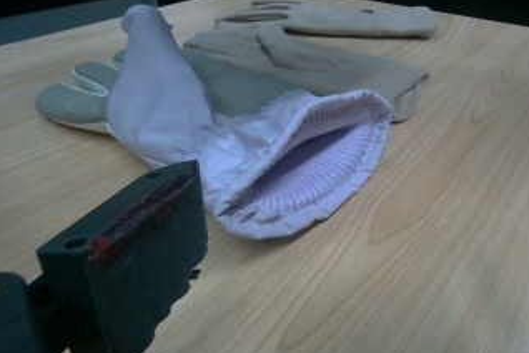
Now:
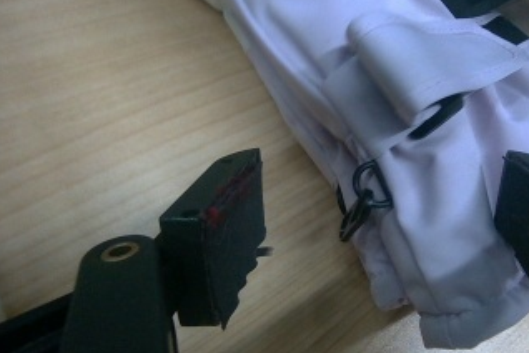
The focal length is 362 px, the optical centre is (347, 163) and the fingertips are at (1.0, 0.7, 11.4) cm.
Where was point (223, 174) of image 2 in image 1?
[141, 192]
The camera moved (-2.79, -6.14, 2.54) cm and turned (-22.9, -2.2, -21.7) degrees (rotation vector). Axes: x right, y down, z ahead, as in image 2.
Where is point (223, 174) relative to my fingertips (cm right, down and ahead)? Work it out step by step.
In image 1: (141, 192)
Lens distortion: small
With the camera's turn undone = (141, 192) rotated by (22.9, 2.2, 21.7) degrees = (173, -37)
Shift in y = -37 - 174 = -211 px
Pixels from centre = -37 - 163 = -200 px
Depth = (focal length · move down - pixels from centre · move ahead) / shift = (362 · (-6.14) - (-200) · 2.54) / (-211) = (-2222.68 - (-508)) / (-211) = -1714.68 / (-211) = 8.1 cm
Right of the camera = (x - centre x) · depth / focal length = (223 - 347) · 8.1 / 362 = -2.8 cm
Down from the camera = (y - centre y) · depth / focal length = (174 - 163) · 8.1 / 362 = 0.2 cm
Offset = (right, down, depth) - fingertips = (-2.8, 0.2, 8.1) - (1.0, 0.7, 11.4) = (-3.8, -0.5, -3.3) cm
Between the fingers? maybe
